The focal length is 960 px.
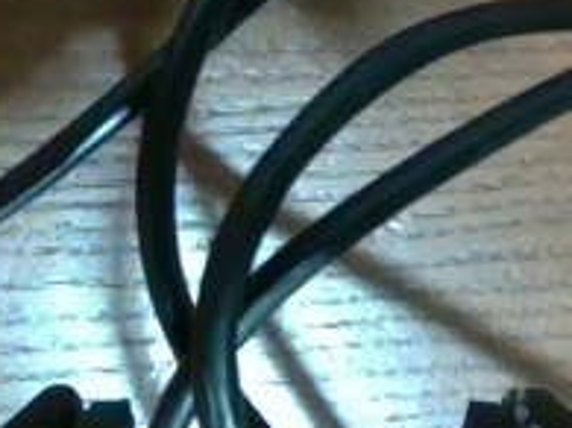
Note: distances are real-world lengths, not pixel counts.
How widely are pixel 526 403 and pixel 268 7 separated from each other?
0.199 feet

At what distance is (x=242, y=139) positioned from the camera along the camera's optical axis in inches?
5.17

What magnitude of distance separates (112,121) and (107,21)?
0.013 m

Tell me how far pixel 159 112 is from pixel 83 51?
0.043 feet

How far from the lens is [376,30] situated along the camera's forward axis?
0.128m

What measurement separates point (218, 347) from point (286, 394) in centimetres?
4.1

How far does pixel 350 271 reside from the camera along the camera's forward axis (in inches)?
5.64

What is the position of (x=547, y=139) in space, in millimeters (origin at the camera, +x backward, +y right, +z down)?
(-140, 38, -11)

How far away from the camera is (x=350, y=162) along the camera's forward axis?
0.135 meters

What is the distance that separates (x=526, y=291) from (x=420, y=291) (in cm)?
1.7

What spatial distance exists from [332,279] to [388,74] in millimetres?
34

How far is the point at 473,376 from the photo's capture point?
0.510 ft

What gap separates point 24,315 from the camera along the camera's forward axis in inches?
5.39

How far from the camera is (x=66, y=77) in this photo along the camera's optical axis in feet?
0.404

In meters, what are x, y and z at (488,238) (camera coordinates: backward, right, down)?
(-0.145, 0.031, 0.004)

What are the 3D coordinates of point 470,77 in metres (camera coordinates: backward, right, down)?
(-0.134, 0.026, -0.019)

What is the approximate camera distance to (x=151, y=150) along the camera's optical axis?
12.2 cm

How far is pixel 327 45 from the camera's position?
128 millimetres
